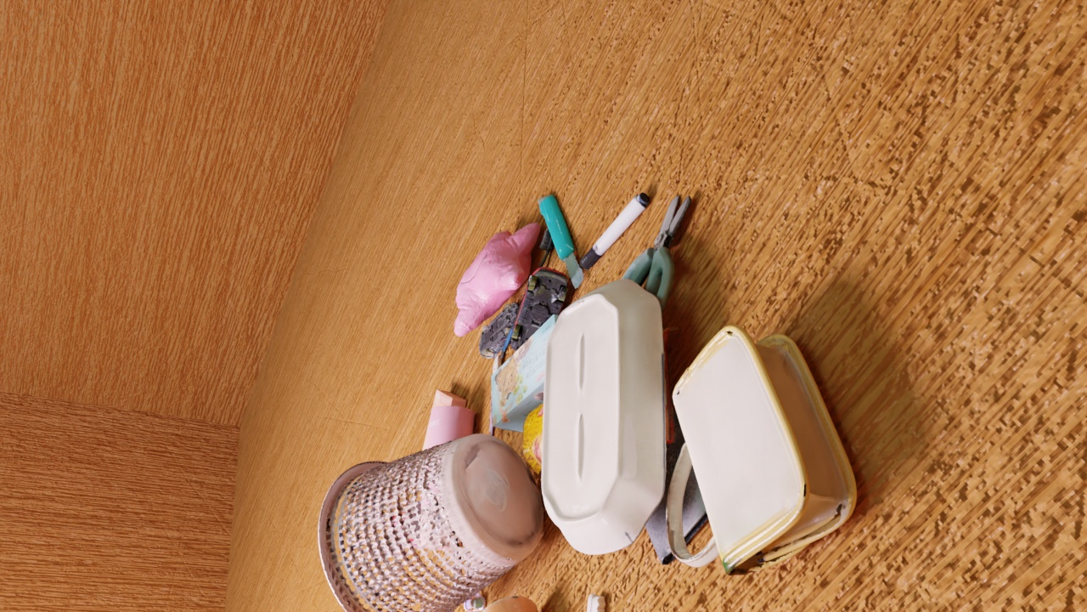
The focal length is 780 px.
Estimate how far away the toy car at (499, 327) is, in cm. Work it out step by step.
Edge pixels: (507, 303), (489, 358)
Physical span ≈ 8.1 cm
Span in pixels = sqrt((507 - 489)^2 + (358 - 303)^2) = 58 px
Depth = focal length * physical span / span in pixels = 780 * 8.1 / 58 = 108.9 cm
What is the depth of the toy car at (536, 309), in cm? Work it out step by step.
Edge pixels: (541, 267), (515, 350)
Physical span ≈ 11.1 cm
Span in pixels = sqrt((541 - 515)^2 + (350 - 267)^2) = 87 px
Depth = focal length * physical span / span in pixels = 780 * 11.1 / 87 = 99.5 cm
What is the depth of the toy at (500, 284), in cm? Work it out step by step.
Edge pixels: (540, 224), (453, 329)
Physical span ≈ 19.5 cm
Span in pixels = sqrt((540 - 453)^2 + (329 - 224)^2) = 136 px
Depth = focal length * physical span / span in pixels = 780 * 19.5 / 136 = 111.8 cm
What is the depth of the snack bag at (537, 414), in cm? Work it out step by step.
Edge pixels: (523, 456), (667, 368)
Physical span ≈ 17.3 cm
Span in pixels = sqrt((667 - 523)^2 + (456 - 368)^2) = 169 px
Depth = focal length * physical span / span in pixels = 780 * 17.3 / 169 = 79.8 cm
